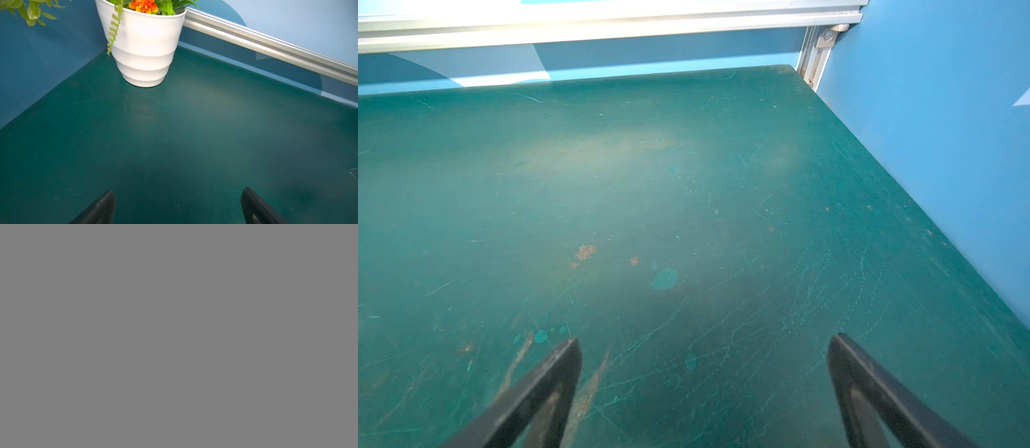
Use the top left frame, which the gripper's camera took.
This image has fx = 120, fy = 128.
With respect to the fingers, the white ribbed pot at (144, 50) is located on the left.
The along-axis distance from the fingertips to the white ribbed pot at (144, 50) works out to 13.6cm.
